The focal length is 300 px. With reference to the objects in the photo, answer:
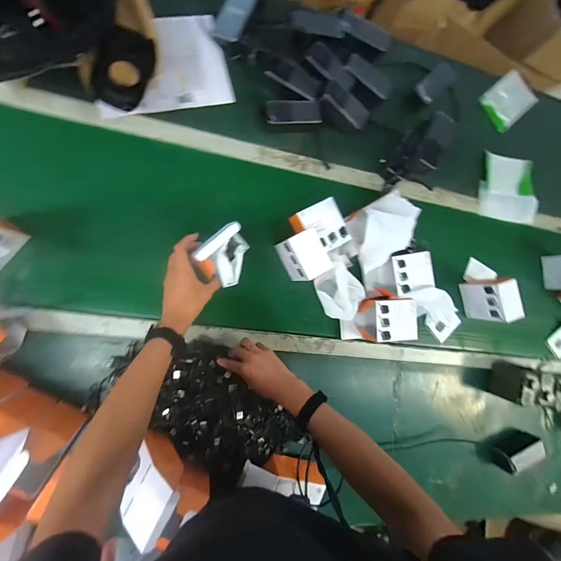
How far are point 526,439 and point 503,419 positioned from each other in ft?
0.227

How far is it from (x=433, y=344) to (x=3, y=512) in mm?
940

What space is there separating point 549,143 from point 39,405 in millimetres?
1797

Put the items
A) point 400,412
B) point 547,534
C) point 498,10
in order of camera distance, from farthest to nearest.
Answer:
1. point 498,10
2. point 547,534
3. point 400,412

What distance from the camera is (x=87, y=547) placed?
268mm

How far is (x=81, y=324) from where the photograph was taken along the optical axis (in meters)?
0.589

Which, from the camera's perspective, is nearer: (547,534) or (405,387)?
(405,387)

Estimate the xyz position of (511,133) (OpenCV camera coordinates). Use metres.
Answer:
(1.024, -0.656, 1.349)

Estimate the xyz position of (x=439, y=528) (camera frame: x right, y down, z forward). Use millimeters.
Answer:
(195, 304, 390)

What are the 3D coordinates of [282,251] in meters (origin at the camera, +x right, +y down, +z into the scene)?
(0.002, -0.067, 0.666)

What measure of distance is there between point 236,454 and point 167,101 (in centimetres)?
76.9

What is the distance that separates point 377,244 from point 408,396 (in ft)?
1.308

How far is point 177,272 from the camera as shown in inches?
20.25

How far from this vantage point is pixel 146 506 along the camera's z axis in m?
0.479

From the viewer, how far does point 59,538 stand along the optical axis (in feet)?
0.830

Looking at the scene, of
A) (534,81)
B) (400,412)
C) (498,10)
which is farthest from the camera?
(534,81)

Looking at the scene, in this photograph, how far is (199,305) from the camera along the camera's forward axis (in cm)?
52.3

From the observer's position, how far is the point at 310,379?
763mm

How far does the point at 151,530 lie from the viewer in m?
0.461

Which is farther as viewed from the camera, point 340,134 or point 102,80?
point 340,134

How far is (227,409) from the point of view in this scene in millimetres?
614

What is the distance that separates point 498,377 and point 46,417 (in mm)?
1053

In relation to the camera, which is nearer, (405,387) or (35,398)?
(35,398)
